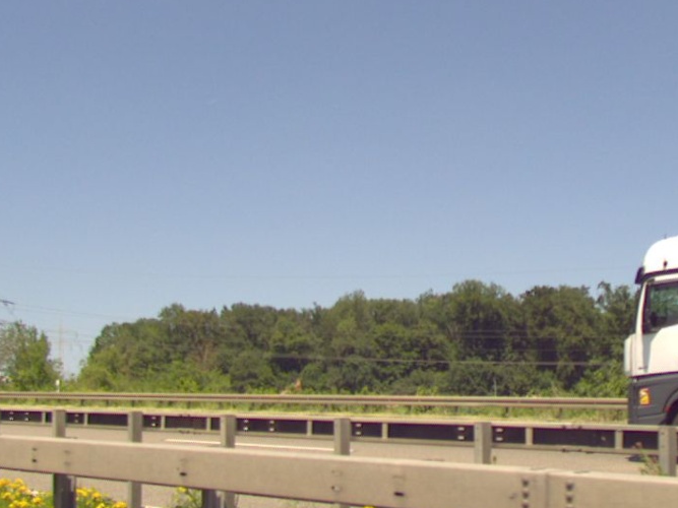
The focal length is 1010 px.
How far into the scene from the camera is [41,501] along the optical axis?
993 cm

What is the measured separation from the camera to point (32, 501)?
10257mm

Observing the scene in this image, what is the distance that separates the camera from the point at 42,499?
1049cm

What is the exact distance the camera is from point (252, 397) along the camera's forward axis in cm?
4493

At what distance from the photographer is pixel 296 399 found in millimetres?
37819
